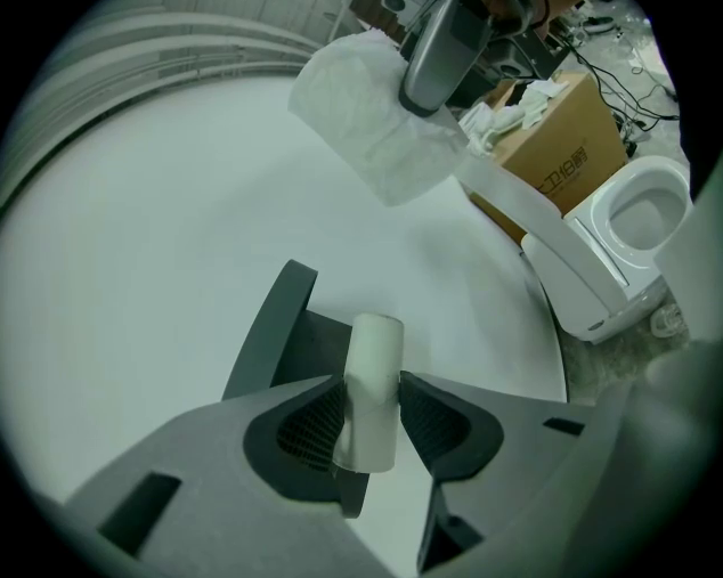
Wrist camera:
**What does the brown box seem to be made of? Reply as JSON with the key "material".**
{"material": "cardboard"}

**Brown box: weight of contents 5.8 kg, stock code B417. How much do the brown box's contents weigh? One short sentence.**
The brown box's contents weigh 5.8 kg.

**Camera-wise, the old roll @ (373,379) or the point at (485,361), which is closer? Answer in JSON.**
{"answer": "old roll @ (373,379)"}

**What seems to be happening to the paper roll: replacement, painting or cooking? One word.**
Replacement

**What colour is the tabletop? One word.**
White

